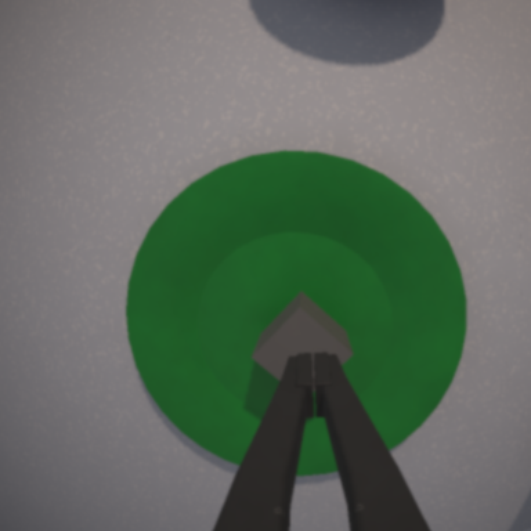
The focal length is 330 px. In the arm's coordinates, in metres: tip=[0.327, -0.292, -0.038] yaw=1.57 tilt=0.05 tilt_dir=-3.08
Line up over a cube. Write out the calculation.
Cube: pixel (300, 336)
Spot straight below the gripper: (312, 342)
Error right in the picture ≈ -0.006 m
Error up in the picture ≈ 0.004 m
Picture right, in the arm's axes = (cos(yaw), sin(yaw)) = (cos(1.57), sin(1.57)) = (0.001, 1.000)
Picture up, in the arm's axes = (-sin(yaw), cos(yaw)) = (-1.000, 0.001)
Move = error right * picture right + error up * picture up = -0.006 * (0.001, 1.000) + 0.004 * (-1.000, 0.001) = (-0.004, -0.006) m
New position = tip + move = (0.327, -0.292) + (-0.004, -0.006) = (0.323, -0.298) m
Distance to move = sqrt((-0.004)^2 + (-0.006)^2) = 0.007 m
Already lined up (within 0.02 m)? 0.007 < 0.02, so yes
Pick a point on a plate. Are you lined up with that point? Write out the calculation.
Plate: pixel (274, 256)
Spot straight below the gripper: (312, 342)
Error right in the picture ≈ -0.023 m
Error up in the picture ≈ 0.045 m
Picture right, in the arm's axes = (cos(yaw), sin(yaw)) = (cos(1.57), sin(1.57)) = (0.001, 1.000)
Picture up, in the arm's axes = (-sin(yaw), cos(yaw)) = (-1.000, 0.001)
Move = error right * picture right + error up * picture up = -0.023 * (0.001, 1.000) + 0.045 * (-1.000, 0.001) = (-0.045, -0.023) m
New position = tip + move = (0.327, -0.292) + (-0.045, -0.023) = (0.282, -0.315) m
Distance to move = sqrt((-0.045)^2 + (-0.023)^2) = 0.051 m
Lined up (within 0.02 m)? 0.051 >= 0.02, so no
